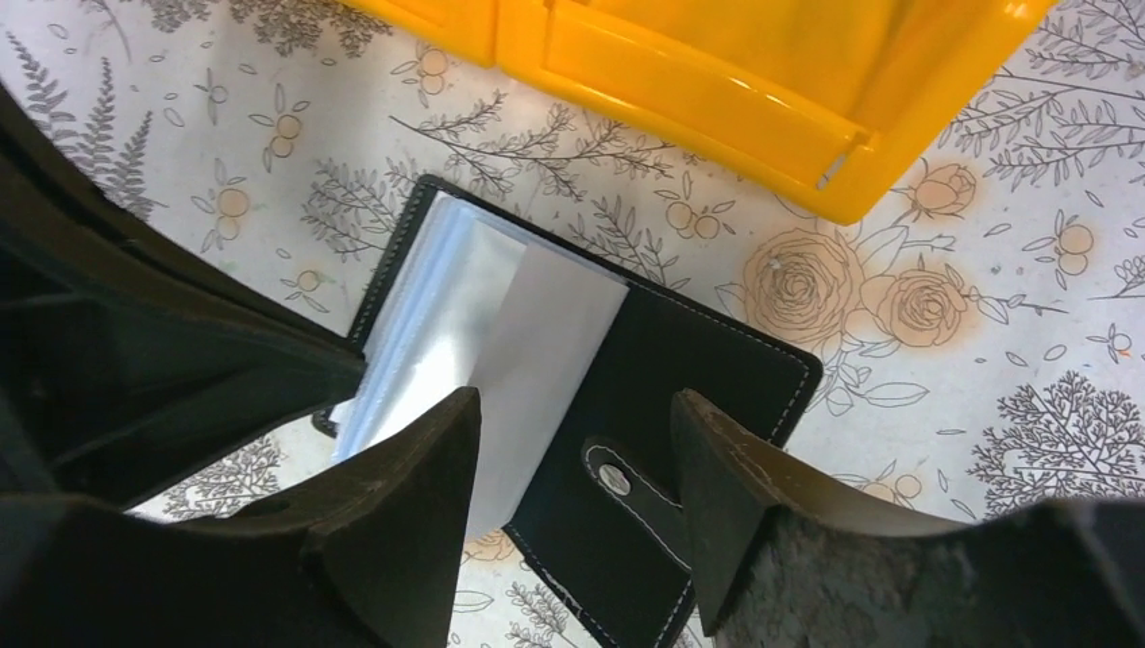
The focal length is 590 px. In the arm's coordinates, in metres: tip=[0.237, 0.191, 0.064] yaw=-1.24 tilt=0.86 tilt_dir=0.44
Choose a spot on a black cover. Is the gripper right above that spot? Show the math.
Black cover: pixel (678, 347)
Going straight down, the gripper lands at: (592, 383)
Error right in the image ~ 0.027 m
Error up in the image ~ 0.012 m
Image right, in the arm's axes = (cos(yaw), sin(yaw)) = (cos(-1.24), sin(-1.24)) = (0.325, -0.946)
Image up, in the arm's axes = (-sin(yaw), cos(yaw)) = (0.946, 0.325)
Move = error right * image right + error up * image up = 0.027 * (0.325, -0.946) + 0.012 * (0.946, 0.325) = (0.020, -0.022) m
Goal = tip + move = (0.237, 0.191) + (0.020, -0.022) = (0.257, 0.169) m
Distance to move = sqrt(0.020**2 + (-0.022)**2) = 0.030 m
Lined up (within 0.02 m)? 0.030 >= 0.02, so no
